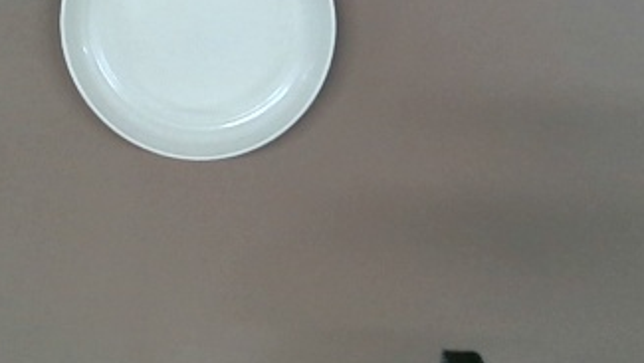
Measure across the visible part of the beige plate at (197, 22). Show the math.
Physical size ≈ 19.9 cm
Edge pixels: (60, 24), (335, 24)
Size in the image = 335 − 60 = 275 px
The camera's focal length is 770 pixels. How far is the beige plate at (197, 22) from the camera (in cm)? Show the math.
Depth = focal length × physical size / size in the image = 770 × 19.9 / 275 = 55.7 cm
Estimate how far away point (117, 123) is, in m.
0.577
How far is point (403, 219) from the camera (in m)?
0.615
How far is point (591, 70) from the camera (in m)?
0.588
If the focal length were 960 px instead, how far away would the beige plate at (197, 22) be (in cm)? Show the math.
Depth = focal length × physical size / size in the image = 960 × 19.9 / 275 = 69.5 cm
